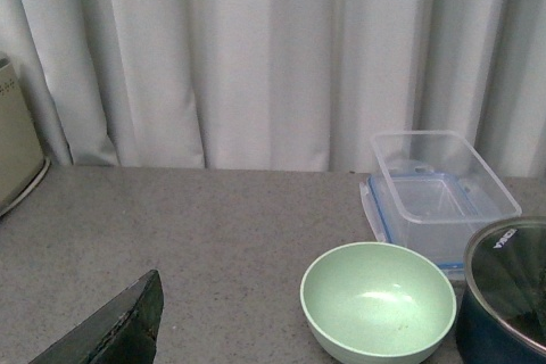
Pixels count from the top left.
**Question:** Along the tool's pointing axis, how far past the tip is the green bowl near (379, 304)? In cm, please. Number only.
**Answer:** 24.5

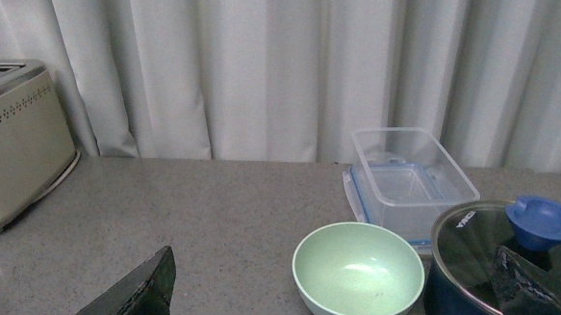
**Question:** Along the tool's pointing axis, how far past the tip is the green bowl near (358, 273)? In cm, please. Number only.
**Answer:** 24.7

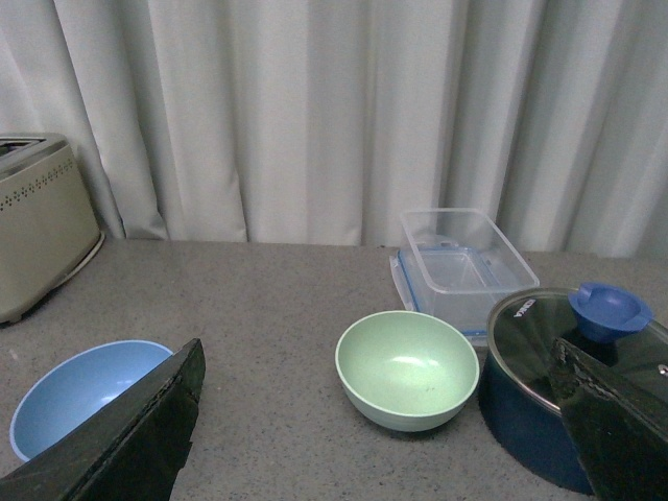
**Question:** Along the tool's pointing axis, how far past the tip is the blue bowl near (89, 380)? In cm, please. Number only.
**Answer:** 20.9

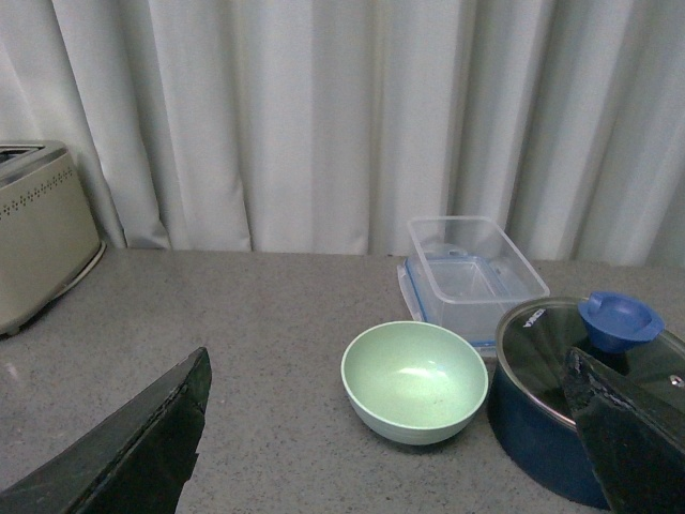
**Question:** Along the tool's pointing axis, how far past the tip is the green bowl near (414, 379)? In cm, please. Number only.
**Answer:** 24.5

